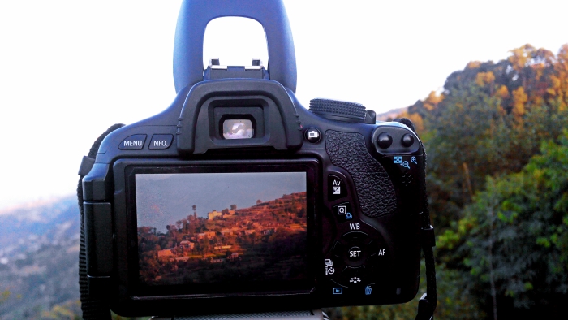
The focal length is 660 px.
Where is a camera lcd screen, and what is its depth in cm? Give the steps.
Pixel: (221, 229)
Endpoints: (137, 229), (306, 229)
Apparent span = 306 - 137 = 169 px
Real span ≈ 6.4 cm
Distance from the camera = focal length × real span / apparent span = 660 × 6.4 / 169 = 25.0 cm
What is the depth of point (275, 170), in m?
0.254
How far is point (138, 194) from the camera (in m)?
0.250
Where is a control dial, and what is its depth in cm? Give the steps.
Pixel: (338, 110)
Endpoints: (310, 105), (364, 114)
Apparent span = √((364 - 310)² + (114 - 105)²) = 55 px
Real span ≈ 2.2 cm
Distance from the camera = focal length × real span / apparent span = 660 × 2.2 / 55 = 26.4 cm
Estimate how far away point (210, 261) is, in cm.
25.1
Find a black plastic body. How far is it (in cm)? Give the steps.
Pixel: (280, 145)
Endpoints: (85, 194), (421, 204)
Apparent span = √((421 - 85)² + (204 - 194)²) = 336 px
Real span ≈ 13.2 cm
Distance from the camera = focal length × real span / apparent span = 660 × 13.2 / 336 = 25.9 cm
